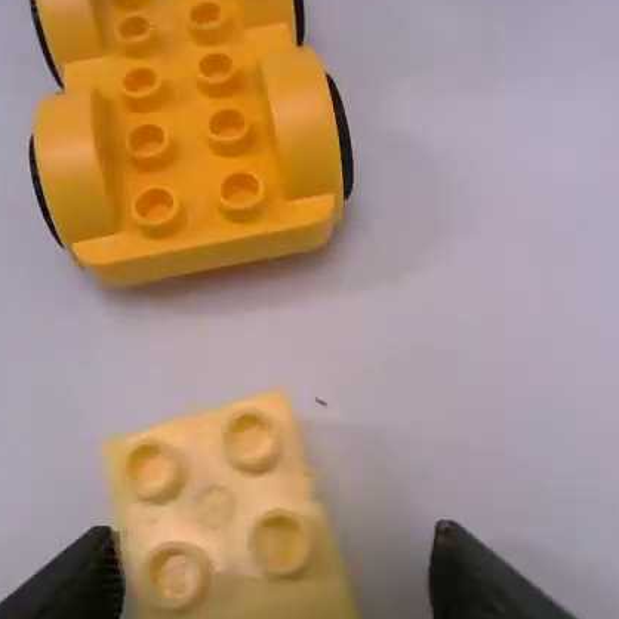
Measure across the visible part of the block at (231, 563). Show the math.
Physical size ~ 3.1 cm
Endpoints: (127, 591), (333, 537)
Size in the image = sqrt((333 - 127)**2 + (591 - 537)**2) = 213 px
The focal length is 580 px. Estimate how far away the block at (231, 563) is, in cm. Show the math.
Depth = focal length * physical size / size in the image = 580 * 3.1 / 213 = 8.4 cm
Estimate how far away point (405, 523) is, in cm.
10.6
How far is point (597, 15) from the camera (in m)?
0.150
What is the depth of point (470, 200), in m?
0.131
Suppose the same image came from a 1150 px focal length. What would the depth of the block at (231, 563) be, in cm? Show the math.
Depth = focal length * physical size / size in the image = 1150 * 3.1 / 213 = 16.7 cm
